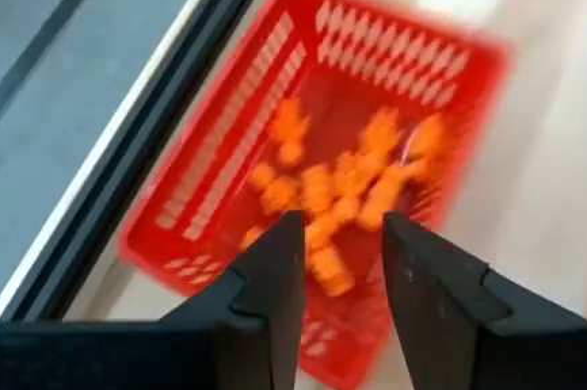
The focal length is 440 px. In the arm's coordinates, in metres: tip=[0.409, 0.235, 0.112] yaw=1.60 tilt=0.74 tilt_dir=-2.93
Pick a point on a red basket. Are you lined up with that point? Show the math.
Red basket: pixel (453, 53)
Spot straight below the gripper: (365, 278)
Offset right in the picture ≈ 0.046 m
Offset up in the picture ≈ 0.091 m
Picture right, in the arm's axes = (cos(yaw), sin(yaw)) = (cos(1.60), sin(1.60)) = (-0.029, 1.000)
Picture up, in the arm's axes = (-sin(yaw), cos(yaw)) = (-1.000, -0.029)
Move = offset right * picture right + offset up * picture up = 0.046 * (-0.029, 1.000) + 0.091 * (-1.000, -0.029) = (-0.092, 0.043) m
New position = tip + move = (0.409, 0.235) + (-0.092, 0.043) = (0.317, 0.278) m
Length of the move = sqrt((-0.092)^2 + 0.043^2) = 0.102 m
Lined up (within 0.02 m)? 0.102 >= 0.02, so no
